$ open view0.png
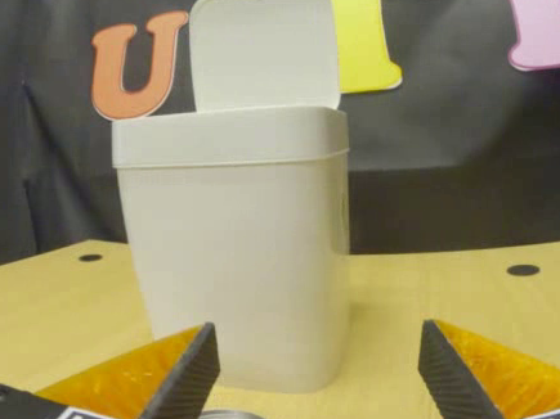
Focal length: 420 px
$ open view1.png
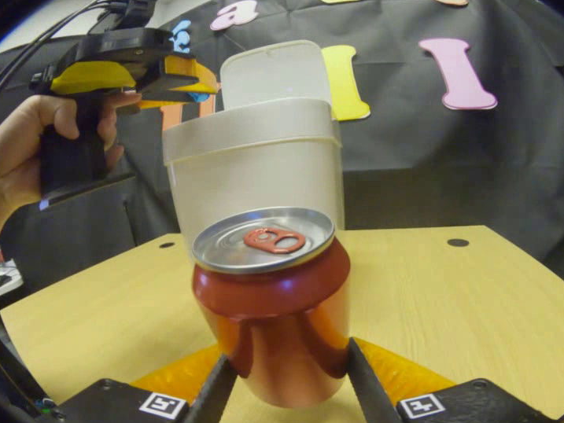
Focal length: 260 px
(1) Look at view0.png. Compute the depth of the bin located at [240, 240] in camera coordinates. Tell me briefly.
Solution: The bin located at [240, 240] sits about 33.7 centimetres away.
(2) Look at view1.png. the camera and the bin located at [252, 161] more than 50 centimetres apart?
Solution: No
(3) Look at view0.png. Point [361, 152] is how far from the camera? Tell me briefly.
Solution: Roughly 76.0 centimetres.
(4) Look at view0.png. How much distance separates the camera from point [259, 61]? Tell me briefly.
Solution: Around 46.2 centimetres.
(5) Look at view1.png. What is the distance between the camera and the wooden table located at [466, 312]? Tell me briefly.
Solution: Maybe 24.6 centimetres.
